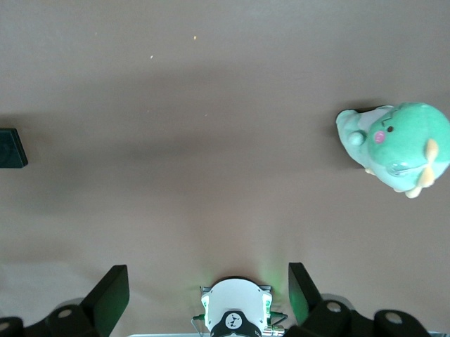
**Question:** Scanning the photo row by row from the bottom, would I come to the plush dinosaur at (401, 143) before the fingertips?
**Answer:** No.

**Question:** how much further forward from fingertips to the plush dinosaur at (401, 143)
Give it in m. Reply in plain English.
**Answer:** The approach-axis offset between the TCP and the plush dinosaur at (401, 143) is 0.193 m.

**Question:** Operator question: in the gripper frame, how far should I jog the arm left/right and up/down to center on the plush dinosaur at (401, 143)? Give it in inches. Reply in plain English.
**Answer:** In the tool frame, pointing the fingers straight at the plush dinosaur at (401, 143) calls for a shift of 9.4 in right and 2.8 in up.

